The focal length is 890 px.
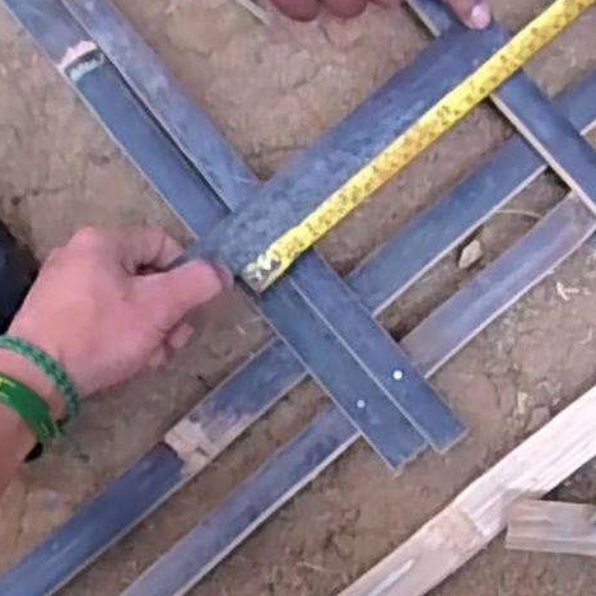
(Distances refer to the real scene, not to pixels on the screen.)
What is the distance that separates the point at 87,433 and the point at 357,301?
0.588 feet

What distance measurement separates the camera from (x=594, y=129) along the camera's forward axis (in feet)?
1.785

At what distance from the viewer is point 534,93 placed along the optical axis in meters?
0.531

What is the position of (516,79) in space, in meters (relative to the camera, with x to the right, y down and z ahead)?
(0.130, -0.128, 0.533)

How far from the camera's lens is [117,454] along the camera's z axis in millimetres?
548

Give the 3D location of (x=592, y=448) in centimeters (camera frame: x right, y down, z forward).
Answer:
(17.0, 8.6, 48.9)

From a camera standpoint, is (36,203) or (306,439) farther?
(36,203)

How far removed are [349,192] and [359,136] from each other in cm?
3.2

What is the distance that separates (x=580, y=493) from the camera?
0.502 meters

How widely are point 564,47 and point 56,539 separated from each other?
0.423 meters

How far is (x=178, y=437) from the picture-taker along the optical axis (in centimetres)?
52.9

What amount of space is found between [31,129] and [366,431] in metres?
0.284

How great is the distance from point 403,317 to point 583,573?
188mm

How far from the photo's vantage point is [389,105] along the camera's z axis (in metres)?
0.532

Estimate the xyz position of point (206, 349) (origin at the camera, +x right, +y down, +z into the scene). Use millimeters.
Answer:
(-52, 33, 557)

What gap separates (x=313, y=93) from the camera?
23.14 inches

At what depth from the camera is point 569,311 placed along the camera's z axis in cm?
52.8

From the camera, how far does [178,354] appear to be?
0.558 metres

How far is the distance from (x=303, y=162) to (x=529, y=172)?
0.134m

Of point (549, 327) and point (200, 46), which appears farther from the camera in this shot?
point (200, 46)
